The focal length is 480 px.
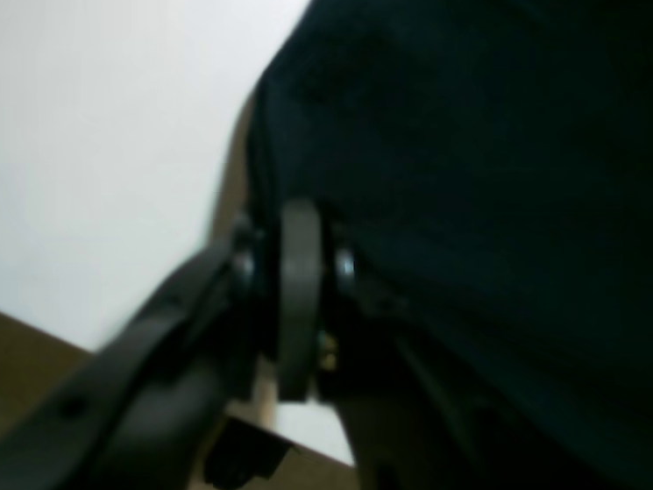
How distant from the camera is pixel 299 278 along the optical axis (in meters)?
0.095

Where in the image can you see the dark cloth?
(541, 159)

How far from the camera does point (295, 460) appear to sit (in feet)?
3.195

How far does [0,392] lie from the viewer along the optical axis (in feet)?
2.618

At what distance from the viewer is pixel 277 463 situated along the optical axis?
90.1 centimetres

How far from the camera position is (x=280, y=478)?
0.971 metres

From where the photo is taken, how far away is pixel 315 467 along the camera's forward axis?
988 mm

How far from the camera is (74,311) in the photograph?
0.146m
